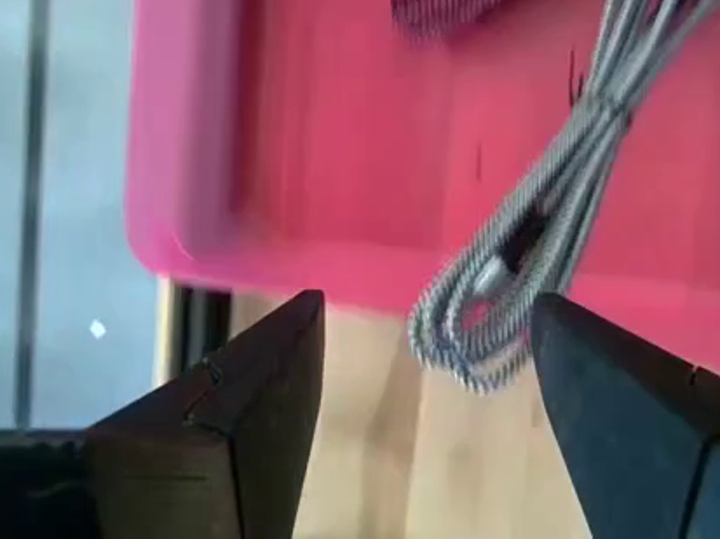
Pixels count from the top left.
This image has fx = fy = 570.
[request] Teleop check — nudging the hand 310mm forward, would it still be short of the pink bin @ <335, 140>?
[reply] no
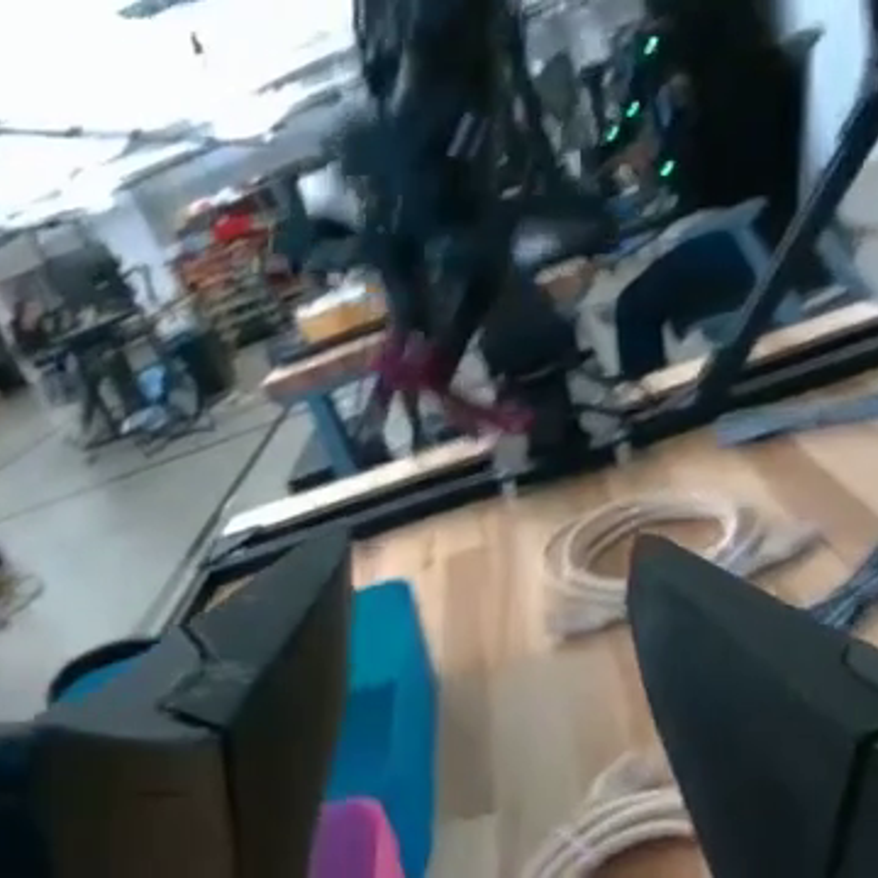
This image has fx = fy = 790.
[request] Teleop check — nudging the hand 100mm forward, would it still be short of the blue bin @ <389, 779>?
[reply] yes
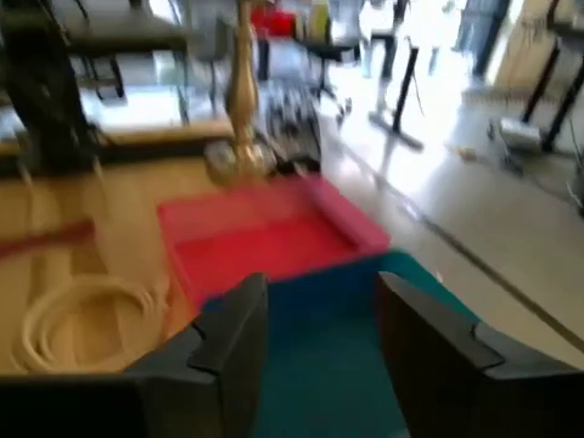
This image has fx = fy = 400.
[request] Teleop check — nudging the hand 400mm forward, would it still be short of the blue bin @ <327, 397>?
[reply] no
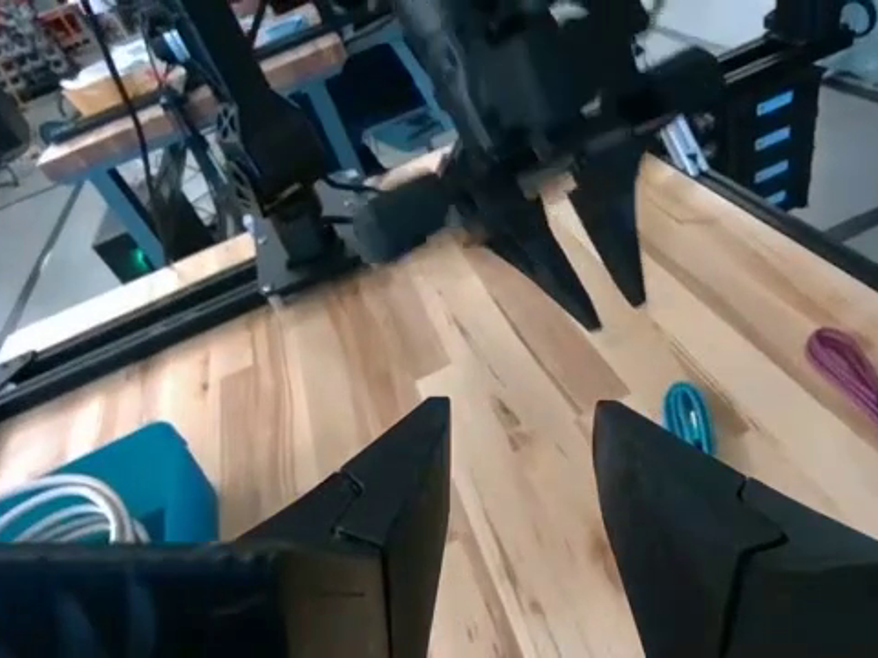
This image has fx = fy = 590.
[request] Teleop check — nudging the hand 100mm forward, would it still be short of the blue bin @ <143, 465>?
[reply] yes
